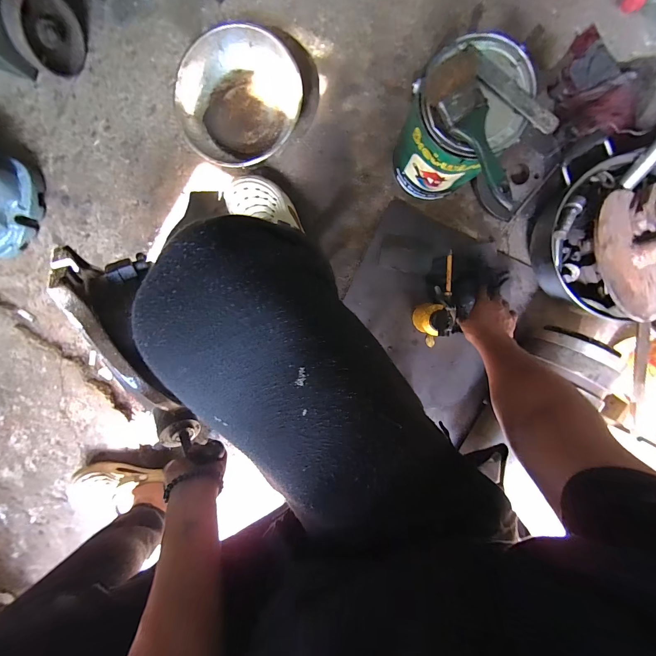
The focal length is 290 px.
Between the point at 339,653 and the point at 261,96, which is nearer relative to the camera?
the point at 339,653

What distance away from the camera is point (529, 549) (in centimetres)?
20.2

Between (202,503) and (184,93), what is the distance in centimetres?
74.5

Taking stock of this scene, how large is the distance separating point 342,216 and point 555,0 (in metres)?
0.64

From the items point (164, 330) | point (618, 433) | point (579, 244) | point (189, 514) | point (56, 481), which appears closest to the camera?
point (164, 330)

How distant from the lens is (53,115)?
649 mm

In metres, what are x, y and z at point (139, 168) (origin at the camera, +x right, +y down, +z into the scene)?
(-0.421, -0.360, 0.654)

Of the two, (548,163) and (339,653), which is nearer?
(339,653)

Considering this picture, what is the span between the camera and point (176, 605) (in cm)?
28.9

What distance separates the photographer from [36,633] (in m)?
0.29

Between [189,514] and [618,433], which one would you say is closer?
[189,514]

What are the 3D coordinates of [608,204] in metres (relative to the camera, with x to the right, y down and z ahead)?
(0.487, -0.216, 0.508)

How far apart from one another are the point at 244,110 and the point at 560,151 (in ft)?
2.16

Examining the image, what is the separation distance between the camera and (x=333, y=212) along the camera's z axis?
637mm

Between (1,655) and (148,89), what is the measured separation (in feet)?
3.01

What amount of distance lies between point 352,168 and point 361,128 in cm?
8.6

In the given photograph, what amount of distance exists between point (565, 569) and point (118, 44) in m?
1.08

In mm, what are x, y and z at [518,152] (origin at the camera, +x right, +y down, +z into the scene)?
(392, -361, 599)

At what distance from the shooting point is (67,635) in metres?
0.29

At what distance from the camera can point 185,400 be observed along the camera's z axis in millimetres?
202

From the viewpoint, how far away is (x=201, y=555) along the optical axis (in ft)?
1.06

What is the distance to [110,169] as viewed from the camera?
2.146 feet

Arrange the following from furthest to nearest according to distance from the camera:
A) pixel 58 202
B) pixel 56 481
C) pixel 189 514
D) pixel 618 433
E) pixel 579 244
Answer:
1. pixel 56 481
2. pixel 58 202
3. pixel 579 244
4. pixel 618 433
5. pixel 189 514
